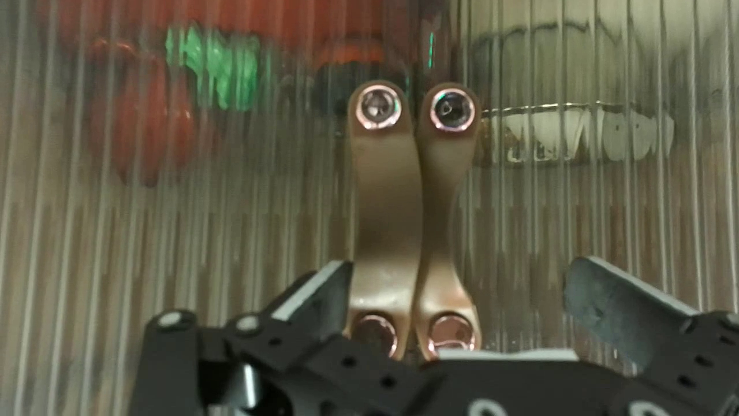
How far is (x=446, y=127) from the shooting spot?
143 millimetres

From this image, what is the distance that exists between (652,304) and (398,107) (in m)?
0.096

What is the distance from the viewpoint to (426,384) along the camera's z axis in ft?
0.260

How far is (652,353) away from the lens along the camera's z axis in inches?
3.51

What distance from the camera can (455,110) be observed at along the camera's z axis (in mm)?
144

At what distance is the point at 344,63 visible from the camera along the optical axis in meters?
0.270

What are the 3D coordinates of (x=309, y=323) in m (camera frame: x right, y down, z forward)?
(-0.015, 0.028, 0.105)

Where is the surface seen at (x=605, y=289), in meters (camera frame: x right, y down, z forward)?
(0.076, 0.026, 0.139)

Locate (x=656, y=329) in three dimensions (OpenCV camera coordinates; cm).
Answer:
(6.5, 2.7, 9.7)

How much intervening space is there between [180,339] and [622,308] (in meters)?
0.125

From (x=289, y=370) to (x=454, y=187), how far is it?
81 millimetres

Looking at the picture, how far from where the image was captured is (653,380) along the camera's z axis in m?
0.082

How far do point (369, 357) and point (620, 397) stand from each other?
4.7 cm

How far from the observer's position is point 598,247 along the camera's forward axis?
25.4 centimetres

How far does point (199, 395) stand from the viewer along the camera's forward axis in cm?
8.2

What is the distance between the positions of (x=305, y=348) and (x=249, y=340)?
0.015 m

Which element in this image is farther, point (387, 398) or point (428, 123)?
point (428, 123)

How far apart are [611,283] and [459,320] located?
50 millimetres

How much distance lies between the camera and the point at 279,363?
9.7cm
